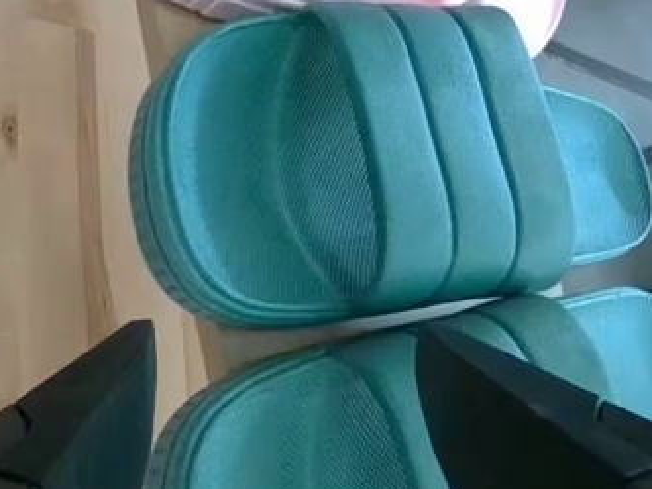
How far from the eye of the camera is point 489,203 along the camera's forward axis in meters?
0.197

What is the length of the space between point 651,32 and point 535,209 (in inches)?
138.07

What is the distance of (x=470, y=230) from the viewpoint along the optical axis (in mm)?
192

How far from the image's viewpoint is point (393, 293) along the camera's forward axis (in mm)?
178

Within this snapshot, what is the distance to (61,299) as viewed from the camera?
0.307 meters

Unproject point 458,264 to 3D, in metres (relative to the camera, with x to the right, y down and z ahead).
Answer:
(0.037, 0.006, 0.189)

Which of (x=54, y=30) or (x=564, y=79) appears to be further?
(x=564, y=79)

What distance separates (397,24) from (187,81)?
70 millimetres

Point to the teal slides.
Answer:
[354,163]

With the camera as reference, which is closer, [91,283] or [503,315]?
[503,315]

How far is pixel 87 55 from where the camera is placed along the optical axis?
0.347 metres

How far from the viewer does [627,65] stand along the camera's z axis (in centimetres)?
297.6

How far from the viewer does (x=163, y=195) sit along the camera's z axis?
15.5 centimetres

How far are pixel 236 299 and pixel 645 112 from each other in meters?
3.191

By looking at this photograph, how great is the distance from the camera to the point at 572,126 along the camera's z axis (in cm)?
30.4

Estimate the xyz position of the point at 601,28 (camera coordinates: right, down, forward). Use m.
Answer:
(1.177, -0.934, 2.905)

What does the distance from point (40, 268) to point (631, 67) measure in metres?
3.167

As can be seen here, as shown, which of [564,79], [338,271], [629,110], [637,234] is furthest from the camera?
[629,110]
